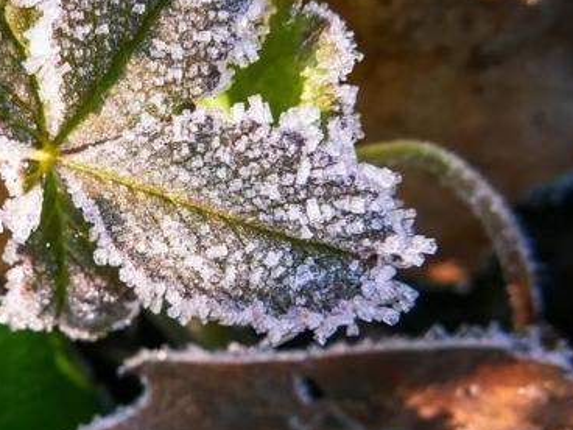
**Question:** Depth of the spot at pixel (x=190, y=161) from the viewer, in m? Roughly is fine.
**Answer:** The camera is 0.11 m from the spot at pixel (x=190, y=161).

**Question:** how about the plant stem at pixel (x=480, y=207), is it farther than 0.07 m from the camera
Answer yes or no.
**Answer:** Yes

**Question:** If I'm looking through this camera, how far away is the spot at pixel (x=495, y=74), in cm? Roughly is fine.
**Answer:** Roughly 14 cm from the viewpoint.

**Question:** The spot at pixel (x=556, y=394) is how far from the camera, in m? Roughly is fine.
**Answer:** Its depth is about 0.13 m.

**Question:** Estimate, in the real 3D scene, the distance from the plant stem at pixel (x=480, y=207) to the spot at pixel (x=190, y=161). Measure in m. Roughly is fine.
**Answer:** I get 0.03 m.

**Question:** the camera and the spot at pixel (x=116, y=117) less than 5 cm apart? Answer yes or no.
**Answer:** No

